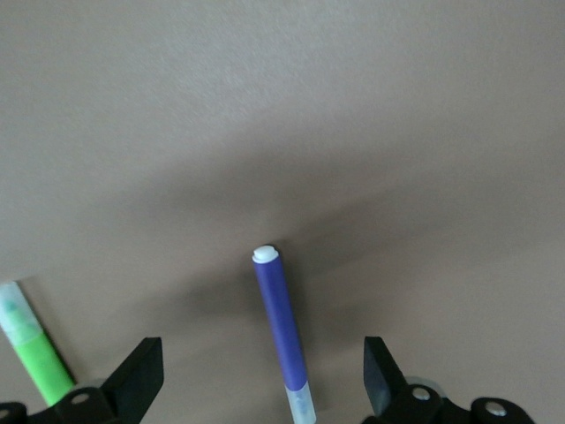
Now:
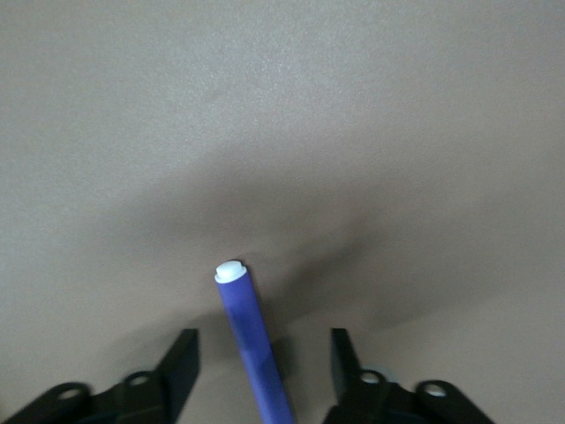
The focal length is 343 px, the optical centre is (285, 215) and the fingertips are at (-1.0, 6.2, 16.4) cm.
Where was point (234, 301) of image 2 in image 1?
[267, 279]
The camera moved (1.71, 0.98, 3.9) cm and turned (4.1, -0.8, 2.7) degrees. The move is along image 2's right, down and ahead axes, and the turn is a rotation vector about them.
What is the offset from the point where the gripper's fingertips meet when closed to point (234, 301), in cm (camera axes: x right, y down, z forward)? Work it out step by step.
In image 1: (267, 279)
Lens distortion: small
Corrected for the turn = (267, 279) rotated by (-4.1, 0.8, -2.7) degrees = (275, 305)
Parallax in x = 275 - 234 = 41 px
Pixels from centre = 275 - 285 = -10 px
Depth = (focal length · move right - pixels from centre · move ahead) / parallax = (343 · 1.71 - (-10) · 3.9) / 41 = (586.53 - (-39)) / 41 = 625.53 / 41 = 15.3 cm
Right of the camera = (x - centre x) · depth / focal length = (234 - 285) · 15.3 / 343 = -2.3 cm
Down from the camera = (y - centre y) · depth / focal length = (301 - 215) · 15.3 / 343 = 3.8 cm
Offset = (right, down, depth) - fingertips = (-2.3, 3.8, 15.3) - (-1.0, 6.2, 16.4) = (-1.3, -2.4, -1.1) cm
If I closed now, would that point be between the fingertips? no
